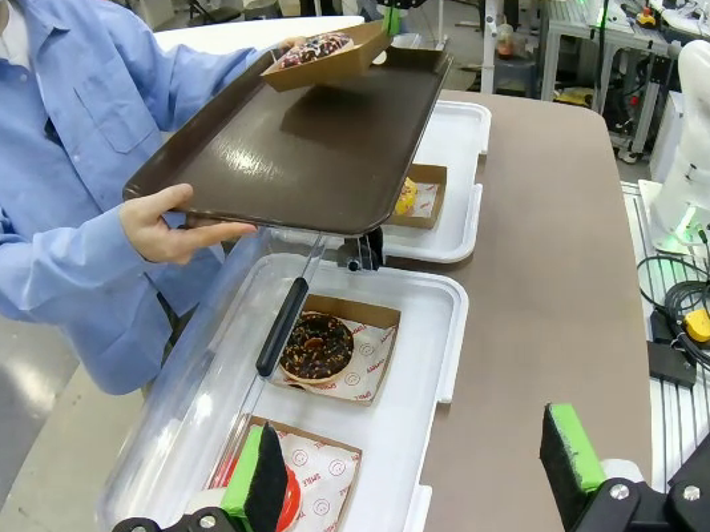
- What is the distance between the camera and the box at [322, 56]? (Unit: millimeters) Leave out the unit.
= 534
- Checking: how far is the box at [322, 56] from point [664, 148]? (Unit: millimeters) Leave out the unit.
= 2249
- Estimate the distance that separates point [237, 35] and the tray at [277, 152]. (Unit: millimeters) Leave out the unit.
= 1221
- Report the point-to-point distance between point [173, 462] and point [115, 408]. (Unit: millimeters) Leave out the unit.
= 1105
